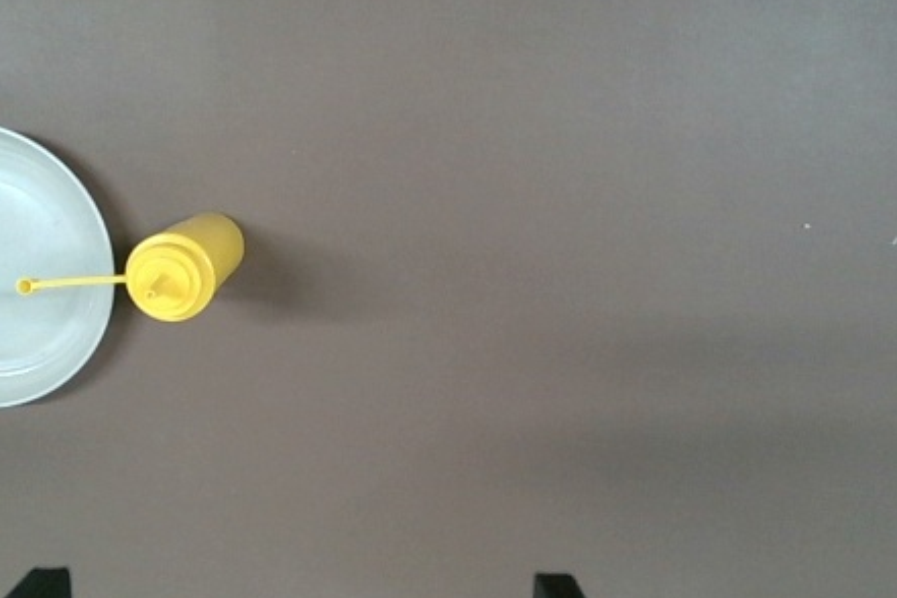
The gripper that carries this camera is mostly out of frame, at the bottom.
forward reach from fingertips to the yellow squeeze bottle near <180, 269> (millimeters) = 249
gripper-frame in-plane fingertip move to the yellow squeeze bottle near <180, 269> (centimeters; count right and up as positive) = (-8.0, 4.9)
